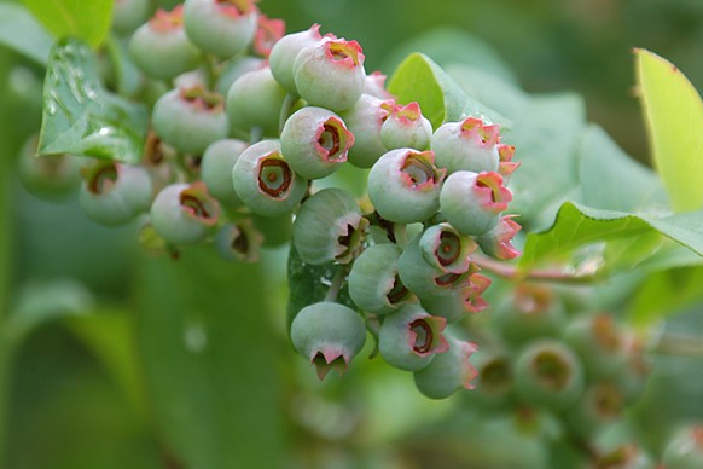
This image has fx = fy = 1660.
Pick the farther one: the blueberry cluster seen at column 279, row 157 or the berry stem seen at column 536, row 272.
the berry stem
At what distance from the camera does the green berry seen at column 327, row 336 appear (cm)?
20.9 centimetres
Distance of the green leaf seen at column 687, row 231 from the lens (cm)?
21.7 centimetres
